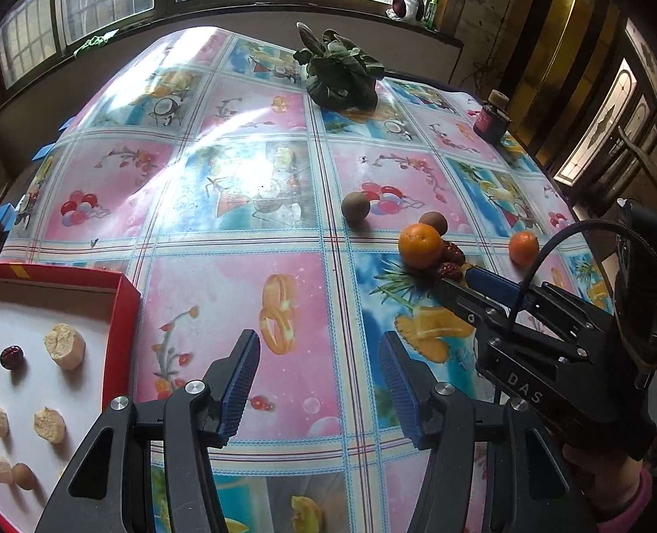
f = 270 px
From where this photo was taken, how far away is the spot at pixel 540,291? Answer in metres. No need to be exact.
about 0.14 metres

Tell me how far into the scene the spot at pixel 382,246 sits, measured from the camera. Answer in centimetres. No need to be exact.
about 21 centimetres

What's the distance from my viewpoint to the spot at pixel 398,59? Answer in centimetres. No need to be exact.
about 96 centimetres

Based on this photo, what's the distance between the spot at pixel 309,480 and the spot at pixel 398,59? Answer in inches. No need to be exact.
about 56 inches

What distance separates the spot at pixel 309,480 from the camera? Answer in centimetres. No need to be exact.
about 11 centimetres

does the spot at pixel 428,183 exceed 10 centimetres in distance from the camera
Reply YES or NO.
YES

